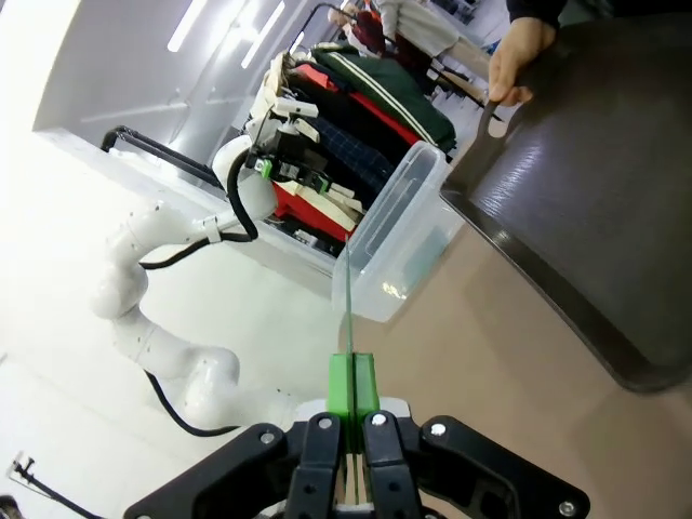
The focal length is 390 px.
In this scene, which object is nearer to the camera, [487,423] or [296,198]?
[487,423]

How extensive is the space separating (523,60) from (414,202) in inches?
10.48

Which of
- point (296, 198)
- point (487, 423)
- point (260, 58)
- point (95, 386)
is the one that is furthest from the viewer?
point (260, 58)

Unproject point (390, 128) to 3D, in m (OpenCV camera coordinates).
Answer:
(0.191, -0.605, 1.605)

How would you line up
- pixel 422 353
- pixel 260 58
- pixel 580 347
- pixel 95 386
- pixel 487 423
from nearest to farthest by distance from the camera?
pixel 580 347
pixel 487 423
pixel 422 353
pixel 95 386
pixel 260 58

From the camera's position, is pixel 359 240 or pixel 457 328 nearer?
pixel 457 328

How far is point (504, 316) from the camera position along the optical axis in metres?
0.42

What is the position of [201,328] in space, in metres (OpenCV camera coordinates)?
(-0.752, 0.309, 1.924)

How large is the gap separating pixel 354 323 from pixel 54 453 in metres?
2.64

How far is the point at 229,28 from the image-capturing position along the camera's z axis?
3222mm

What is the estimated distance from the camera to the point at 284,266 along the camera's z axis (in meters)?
1.85

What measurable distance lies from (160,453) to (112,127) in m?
2.44

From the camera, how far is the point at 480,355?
42.3 cm

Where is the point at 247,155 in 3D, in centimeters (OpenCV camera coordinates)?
(-17.8, -20.3, 66.6)

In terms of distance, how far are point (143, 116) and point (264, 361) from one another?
7.469ft

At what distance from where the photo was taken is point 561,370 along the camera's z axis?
0.996 ft

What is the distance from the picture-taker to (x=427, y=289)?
24.78 inches

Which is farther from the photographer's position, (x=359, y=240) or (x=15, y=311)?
(x=15, y=311)

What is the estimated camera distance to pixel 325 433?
0.10m

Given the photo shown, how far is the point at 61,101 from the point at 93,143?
0.66 m

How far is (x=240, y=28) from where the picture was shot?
343.3 centimetres

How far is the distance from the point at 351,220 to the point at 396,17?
4.956 feet

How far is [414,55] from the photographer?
2552 millimetres
